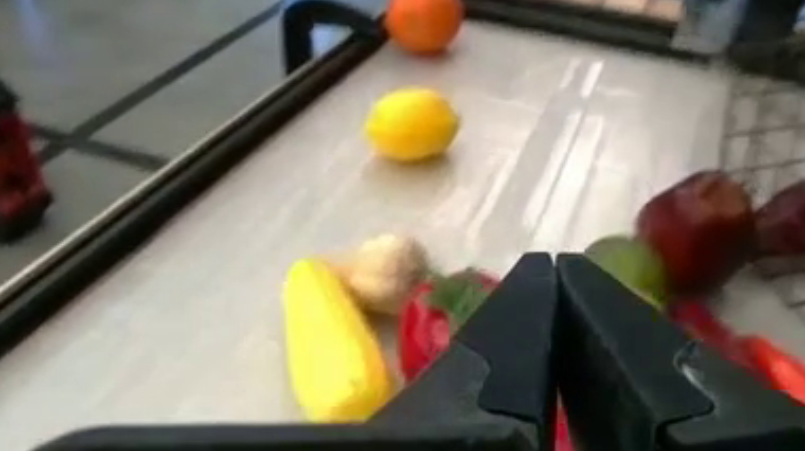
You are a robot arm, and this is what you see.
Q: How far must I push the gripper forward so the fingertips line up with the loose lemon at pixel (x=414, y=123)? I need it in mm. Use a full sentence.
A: Counting only the direction the gripper points, the loose lemon at pixel (x=414, y=123) is ahead of the jaw tips by 386 millimetres.
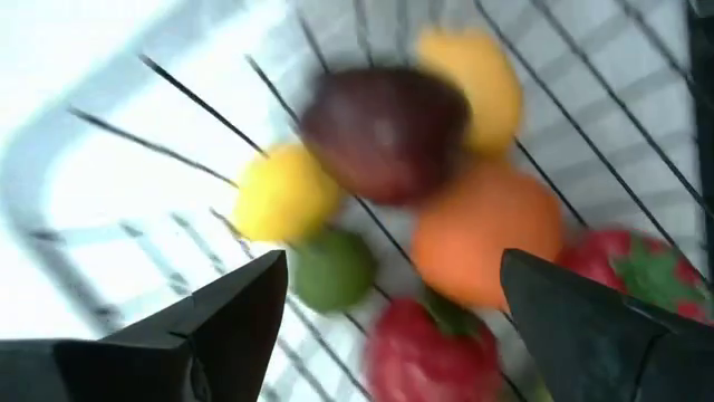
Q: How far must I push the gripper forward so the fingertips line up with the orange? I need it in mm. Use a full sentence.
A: Counting only the direction the gripper points, the orange is ahead of the jaw tips by 67 millimetres.
